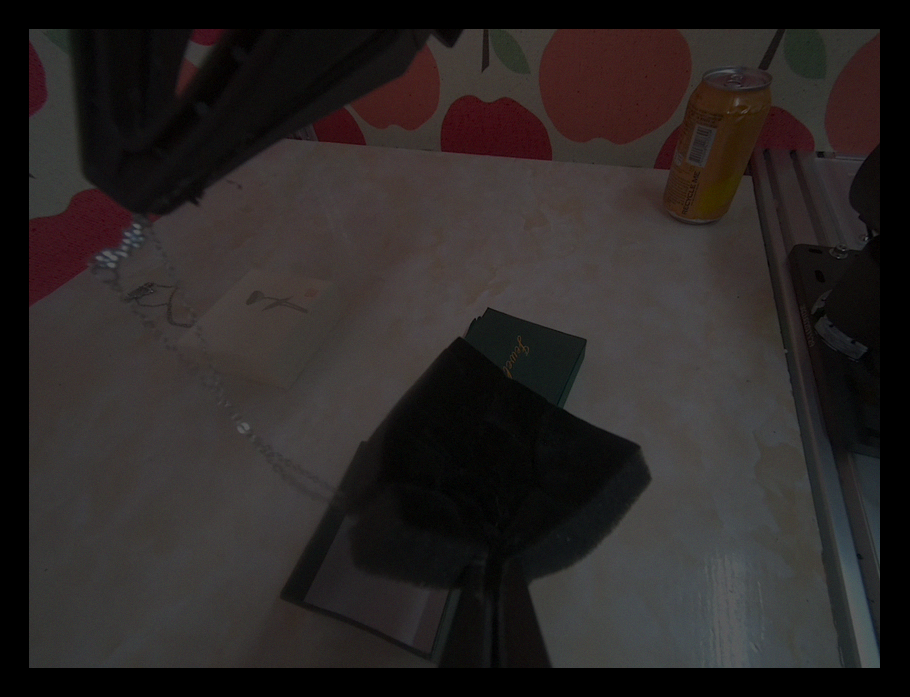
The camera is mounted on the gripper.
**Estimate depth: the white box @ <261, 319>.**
295 mm

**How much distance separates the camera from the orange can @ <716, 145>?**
330 mm

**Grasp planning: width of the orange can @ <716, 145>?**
66 mm

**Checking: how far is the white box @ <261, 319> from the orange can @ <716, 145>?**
409 mm

